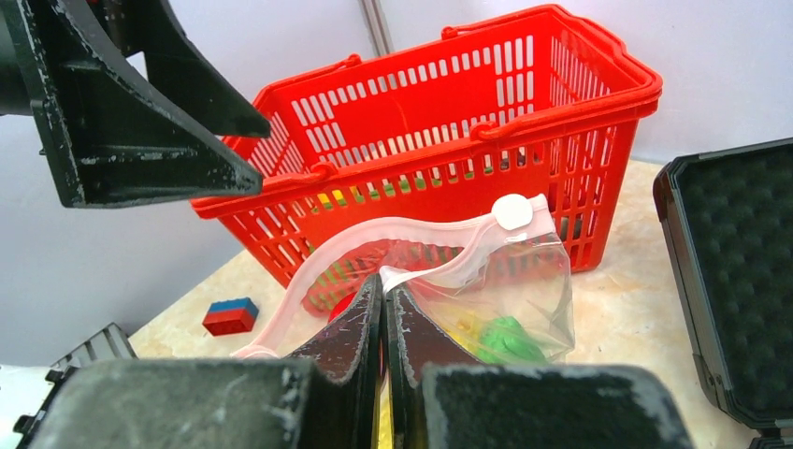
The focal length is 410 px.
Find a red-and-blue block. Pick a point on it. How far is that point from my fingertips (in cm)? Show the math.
Where the fingertips would meet: pixel (385, 283), depth ≈ 14.9 cm
Red-and-blue block: pixel (229, 318), depth ≈ 56.9 cm
Ahead = object depth - fingertip depth = 56.9 - 14.9 = 42.0 cm
Right of the fingertips ≈ -23.2 cm
Down from the fingertips ≈ 10.8 cm
Distance = √(ahead² + right² + down²) = √(42.0² + (-23.2)² + 10.8²) = 49.2 cm
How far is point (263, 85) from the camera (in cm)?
74.4
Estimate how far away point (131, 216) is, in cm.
65.6
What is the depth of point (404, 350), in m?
0.082
